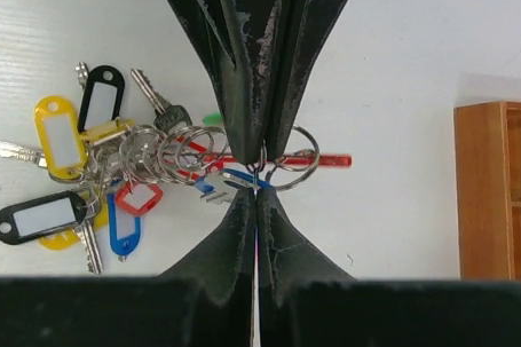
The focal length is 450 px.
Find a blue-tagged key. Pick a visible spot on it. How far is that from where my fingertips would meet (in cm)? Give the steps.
Where the fingertips would meet: pixel (257, 196), depth: about 14.9 cm
Blue-tagged key: pixel (124, 225), depth: about 26.9 cm
Forward = object depth - fingertip depth = 26.9 - 14.9 = 12.0 cm
Right of the fingertips: about -8.2 cm
Down from the fingertips: about 3.1 cm
Straight-line distance = sqrt(forward^2 + right^2 + down^2) = sqrt(12.0^2 + (-8.2)^2 + 3.1^2) = 14.9 cm
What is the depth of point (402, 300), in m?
0.033
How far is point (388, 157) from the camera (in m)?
0.370
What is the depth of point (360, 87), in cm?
36.1
